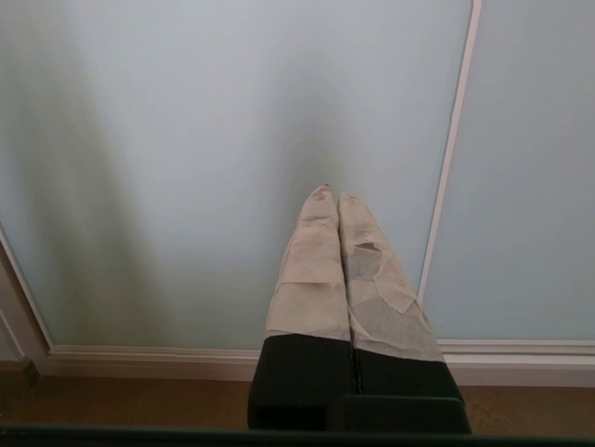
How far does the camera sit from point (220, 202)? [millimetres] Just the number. 694
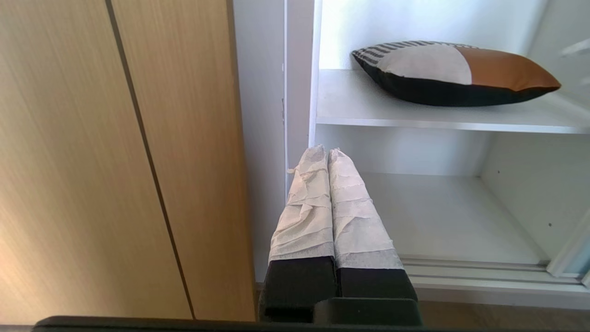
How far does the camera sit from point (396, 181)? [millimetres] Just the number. 1217
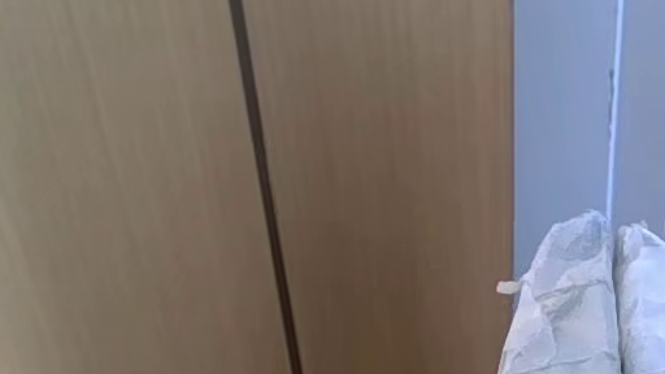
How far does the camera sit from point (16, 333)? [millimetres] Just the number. 790
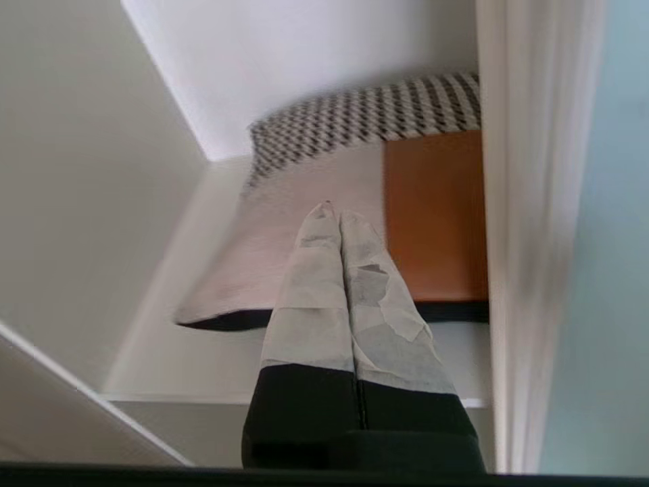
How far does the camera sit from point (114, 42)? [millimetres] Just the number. 551
